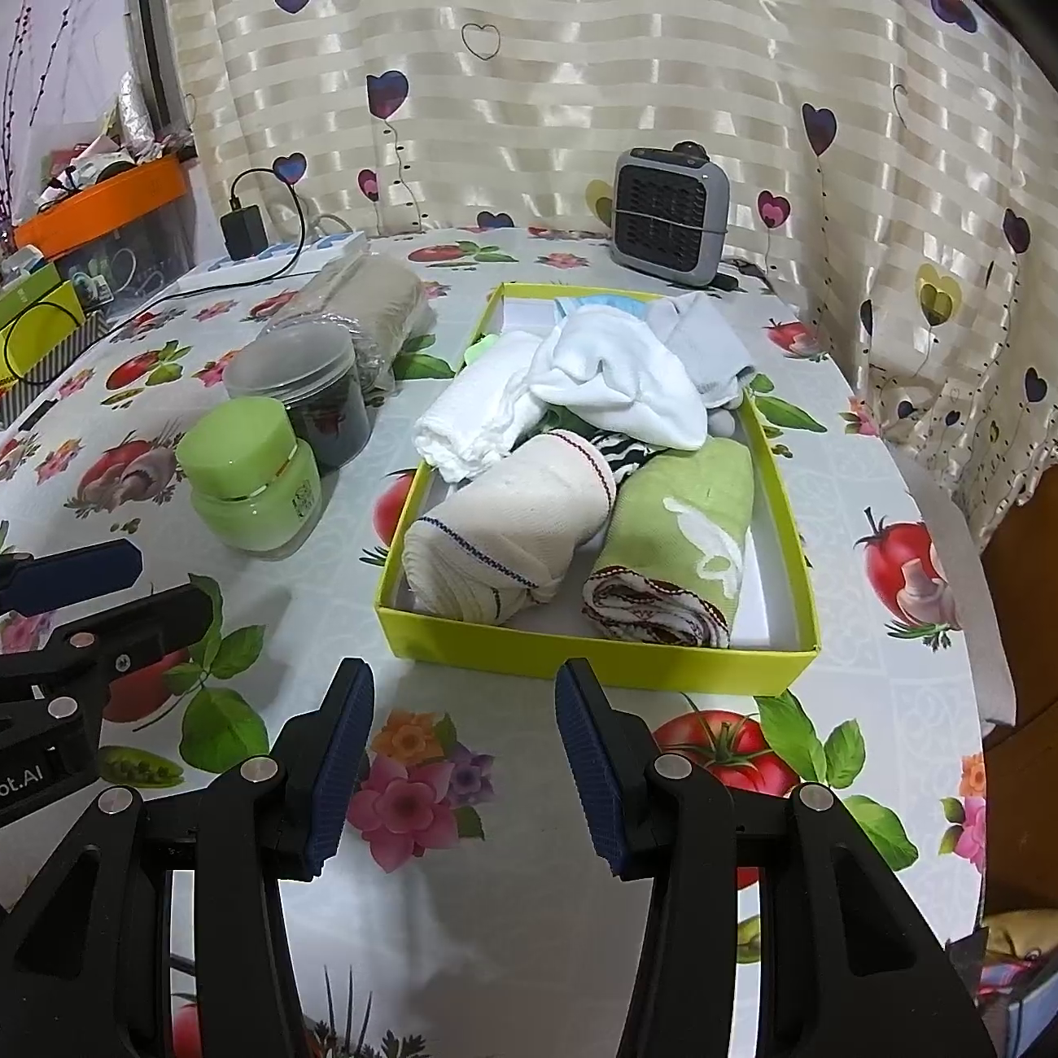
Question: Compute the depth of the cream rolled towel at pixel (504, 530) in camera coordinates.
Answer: 6.2 in.

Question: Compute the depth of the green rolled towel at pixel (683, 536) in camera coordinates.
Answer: 6.3 in.

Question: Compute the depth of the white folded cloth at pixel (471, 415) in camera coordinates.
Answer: 7.6 in.

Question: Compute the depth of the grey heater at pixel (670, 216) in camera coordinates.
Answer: 14.1 in.

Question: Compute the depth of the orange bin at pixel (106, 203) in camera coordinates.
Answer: 16.3 in.

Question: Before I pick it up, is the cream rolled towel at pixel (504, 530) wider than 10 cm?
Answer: No.

